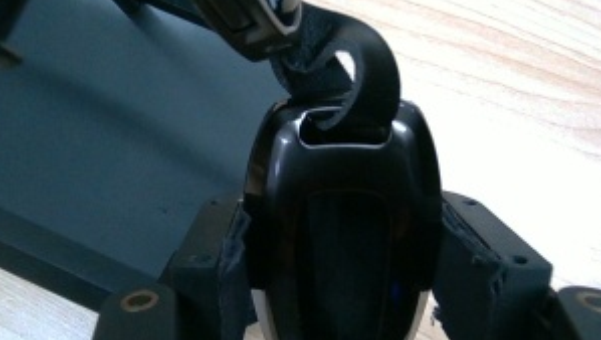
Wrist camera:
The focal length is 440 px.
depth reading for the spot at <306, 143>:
8.6 cm
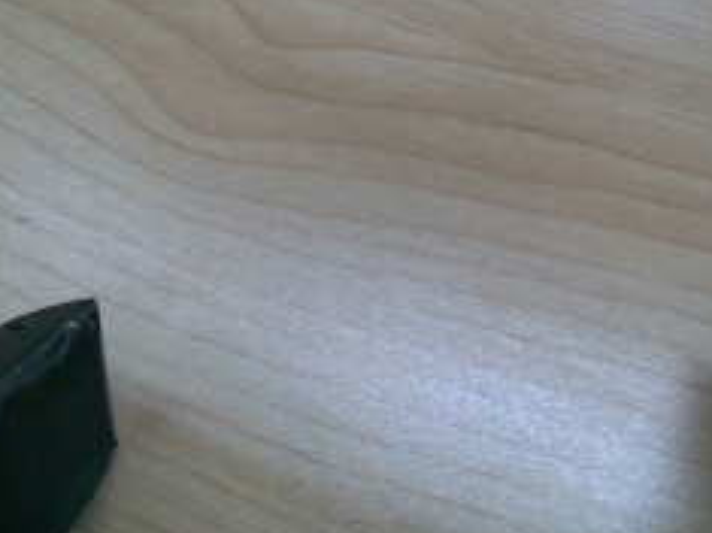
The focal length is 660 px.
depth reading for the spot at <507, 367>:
10.1 cm
